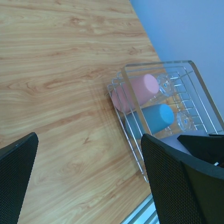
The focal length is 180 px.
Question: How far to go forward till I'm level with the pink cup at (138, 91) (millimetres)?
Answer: 238 mm

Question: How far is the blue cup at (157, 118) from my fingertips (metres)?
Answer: 0.305 m

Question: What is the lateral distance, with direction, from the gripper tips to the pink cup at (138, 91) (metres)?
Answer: right by 0.114 m

